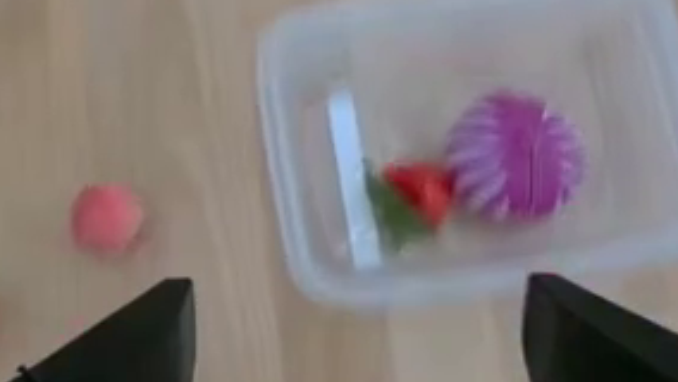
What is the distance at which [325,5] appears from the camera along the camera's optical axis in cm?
37.0

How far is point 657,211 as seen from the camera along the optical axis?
36.0 centimetres

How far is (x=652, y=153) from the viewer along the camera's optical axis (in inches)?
14.42

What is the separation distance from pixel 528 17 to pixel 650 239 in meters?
0.106

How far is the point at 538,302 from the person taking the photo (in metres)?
0.102

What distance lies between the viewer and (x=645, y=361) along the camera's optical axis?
3.09 inches

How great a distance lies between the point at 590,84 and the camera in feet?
1.218

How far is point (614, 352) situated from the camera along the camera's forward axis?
8.3 cm

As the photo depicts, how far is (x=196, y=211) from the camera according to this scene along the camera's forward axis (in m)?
0.344

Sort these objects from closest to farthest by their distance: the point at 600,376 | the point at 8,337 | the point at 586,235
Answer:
the point at 600,376 < the point at 8,337 < the point at 586,235

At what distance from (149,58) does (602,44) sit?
0.709 ft

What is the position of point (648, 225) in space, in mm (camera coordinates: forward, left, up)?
(358, -138, -15)

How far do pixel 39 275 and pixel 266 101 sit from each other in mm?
129

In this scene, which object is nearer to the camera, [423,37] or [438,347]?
[438,347]

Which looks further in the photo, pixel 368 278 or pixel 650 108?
pixel 650 108

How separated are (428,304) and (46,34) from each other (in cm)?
21.7

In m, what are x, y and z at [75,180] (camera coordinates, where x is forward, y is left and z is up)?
(0.342, 0.120, 0.005)

